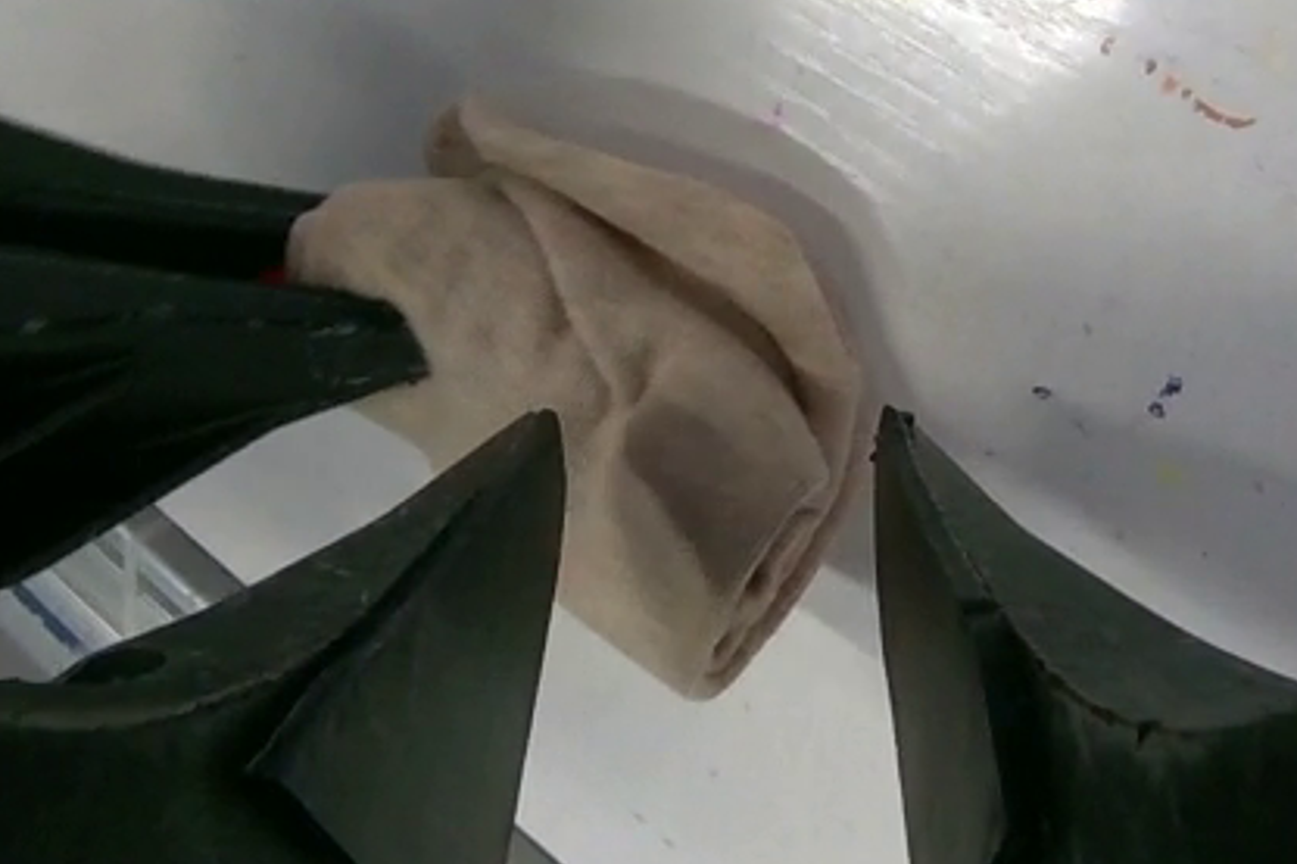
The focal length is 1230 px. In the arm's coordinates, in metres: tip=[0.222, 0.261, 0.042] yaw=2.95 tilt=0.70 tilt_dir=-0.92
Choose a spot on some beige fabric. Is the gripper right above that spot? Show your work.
Beige fabric: at (584, 285)
Where the gripper would land: (774, 399)
Gap right in the picture: about -0.026 m
Gap up in the picture: about 0.012 m
Picture right, in the arm's axes = (cos(yaw), sin(yaw)) = (cos(2.95), sin(2.95)) = (-0.982, 0.190)
Picture up, in the arm's axes = (-sin(yaw), cos(yaw)) = (-0.190, -0.982)
Move = gap right * picture right + gap up * picture up = -0.026 * (-0.982, 0.190) + 0.012 * (-0.190, -0.982) = (0.023, -0.017) m
Goal = tip + move = (0.222, 0.261) + (0.023, -0.017) = (0.245, 0.244) m
Distance to move = sqrt(0.023^2 + (-0.017)^2) = 0.029 m
Lined up (within 0.02 m)? 0.029 >= 0.02, so no
